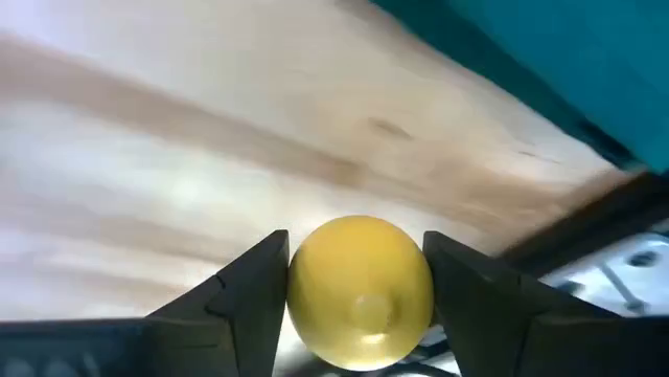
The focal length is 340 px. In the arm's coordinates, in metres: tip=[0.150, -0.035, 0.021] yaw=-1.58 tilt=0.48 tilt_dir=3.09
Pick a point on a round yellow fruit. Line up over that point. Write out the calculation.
Round yellow fruit: pixel (359, 273)
Going straight down, the gripper lands at: (367, 245)
Error right in the picture ≈ -0.004 m
Error up in the picture ≈ 0.015 m (measured parallel to the ground, though from here the point appears below the landing spot)
Picture right, in the arm's axes = (cos(yaw), sin(yaw)) = (cos(-1.58), sin(-1.58)) = (-0.009, -1.000)
Picture up, in the arm's axes = (-sin(yaw), cos(yaw)) = (1.000, -0.009)
Move = error right × picture right + error up × picture up = -0.004 × (-0.009, -1.000) + 0.015 × (1.000, -0.009) = (0.015, 0.004) m
Goal = tip + move = (0.150, -0.035) + (0.015, 0.004) = (0.165, -0.031) m
Distance to move = √(0.015² + 0.004²) = 0.016 m
Already lined up (within 0.02 m)? 0.016 < 0.02, so yes
